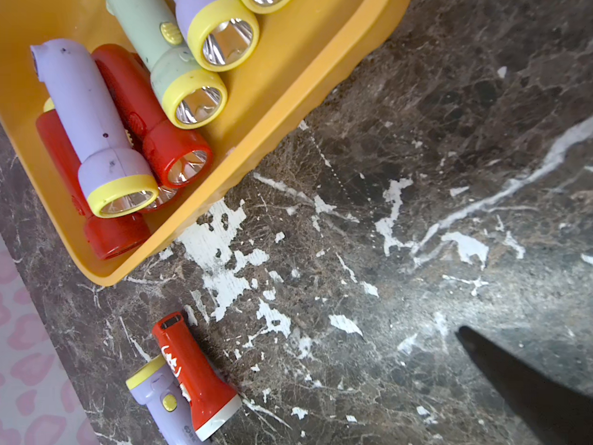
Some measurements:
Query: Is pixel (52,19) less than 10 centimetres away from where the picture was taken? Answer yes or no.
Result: no
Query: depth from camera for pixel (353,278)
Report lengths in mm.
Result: ~211 millimetres
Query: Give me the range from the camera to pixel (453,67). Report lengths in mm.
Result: ~161 millimetres
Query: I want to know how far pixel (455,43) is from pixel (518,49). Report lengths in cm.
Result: ~2.9 centimetres
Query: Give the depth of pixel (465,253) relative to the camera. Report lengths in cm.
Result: ~17.0 centimetres
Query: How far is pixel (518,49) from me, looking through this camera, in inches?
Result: ~5.7 inches
